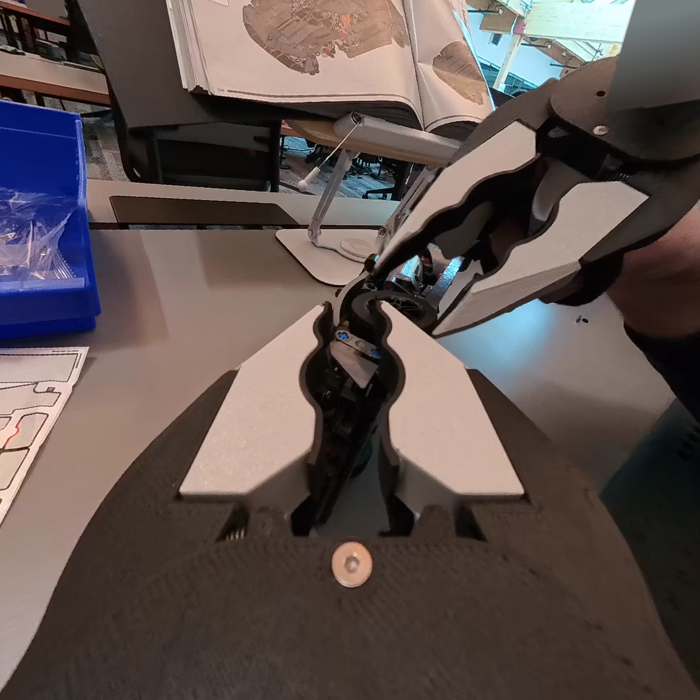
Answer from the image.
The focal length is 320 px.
Between the spot at (354, 449) and the spot at (267, 183), the one that comes first in depth is the spot at (354, 449).
Between the spot at (255, 325) and the spot at (2, 673), the one that comes first in depth is the spot at (2, 673).
Between the spot at (52, 402) and the spot at (402, 187), the one that comes first in depth is the spot at (52, 402).
The spot at (62, 192) and the spot at (255, 325) sit about twelve inches from each other.
The range from the camera to the spot at (62, 192) is fifteen inches.
